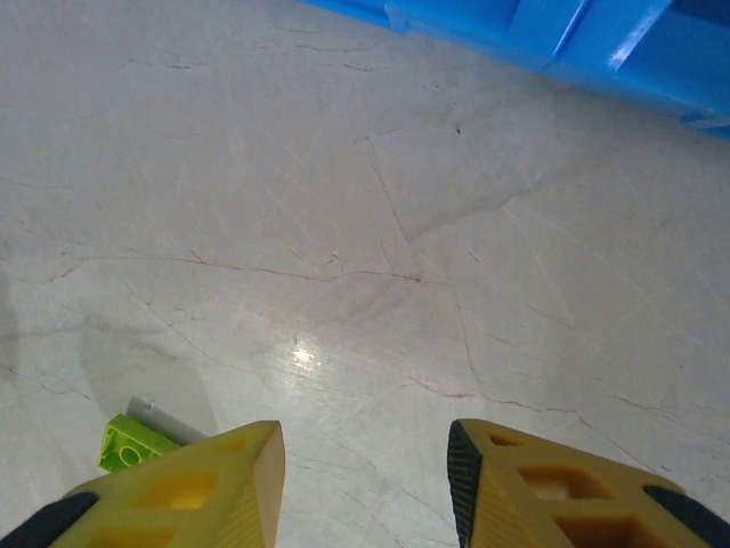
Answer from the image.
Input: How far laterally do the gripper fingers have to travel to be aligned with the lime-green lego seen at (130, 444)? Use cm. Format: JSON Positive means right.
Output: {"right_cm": -12.1}
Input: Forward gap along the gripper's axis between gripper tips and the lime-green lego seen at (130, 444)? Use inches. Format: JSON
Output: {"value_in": 3.9}
